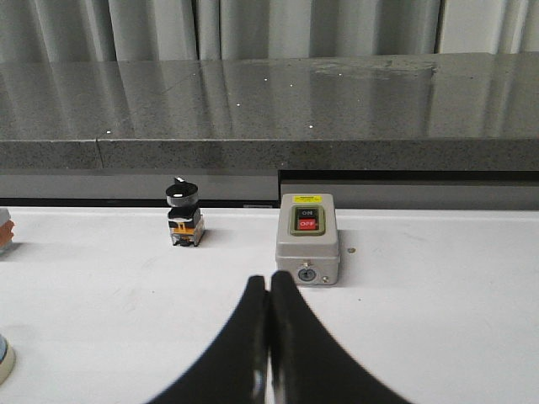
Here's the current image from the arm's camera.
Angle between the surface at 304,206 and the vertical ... 87°
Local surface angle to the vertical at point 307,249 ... 6°
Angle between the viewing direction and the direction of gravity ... 62°
